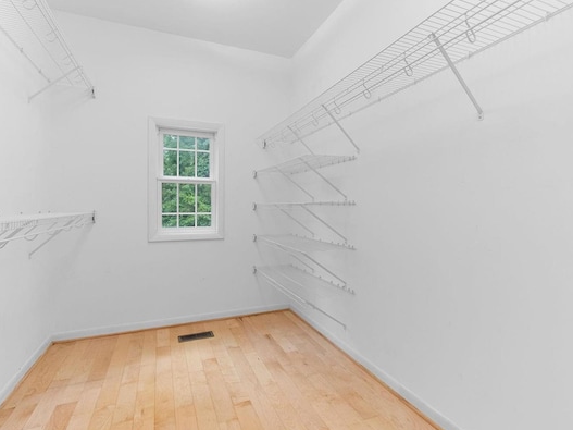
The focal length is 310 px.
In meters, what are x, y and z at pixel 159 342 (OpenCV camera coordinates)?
(-1.04, 1.05, 2.64)

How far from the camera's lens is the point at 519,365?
1196 millimetres

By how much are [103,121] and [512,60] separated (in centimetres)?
293

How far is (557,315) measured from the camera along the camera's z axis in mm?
1075

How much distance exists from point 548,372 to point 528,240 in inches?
19.2

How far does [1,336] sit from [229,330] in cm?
152

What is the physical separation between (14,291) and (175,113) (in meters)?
1.83

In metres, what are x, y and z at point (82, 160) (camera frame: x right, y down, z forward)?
(-1.71, -0.46, 2.71)

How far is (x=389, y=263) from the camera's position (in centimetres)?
189

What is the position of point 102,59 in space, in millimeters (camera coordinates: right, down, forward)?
(-1567, -1334, 2749)

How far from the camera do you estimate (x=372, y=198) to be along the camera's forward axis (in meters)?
2.04

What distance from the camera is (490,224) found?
51.1 inches

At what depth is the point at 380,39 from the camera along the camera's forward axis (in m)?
1.94

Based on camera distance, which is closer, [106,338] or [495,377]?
[495,377]

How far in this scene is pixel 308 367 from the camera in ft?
7.12

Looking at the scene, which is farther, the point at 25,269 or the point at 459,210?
the point at 25,269

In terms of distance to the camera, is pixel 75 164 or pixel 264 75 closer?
pixel 75 164

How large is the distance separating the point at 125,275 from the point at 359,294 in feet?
6.72

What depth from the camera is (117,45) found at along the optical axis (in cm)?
278

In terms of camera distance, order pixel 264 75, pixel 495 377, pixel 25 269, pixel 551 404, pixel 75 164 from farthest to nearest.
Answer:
pixel 264 75, pixel 75 164, pixel 25 269, pixel 495 377, pixel 551 404

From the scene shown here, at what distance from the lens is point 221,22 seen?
8.90 ft

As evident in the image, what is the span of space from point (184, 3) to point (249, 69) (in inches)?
33.9

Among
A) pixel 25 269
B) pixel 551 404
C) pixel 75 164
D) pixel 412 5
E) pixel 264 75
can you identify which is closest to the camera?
pixel 551 404
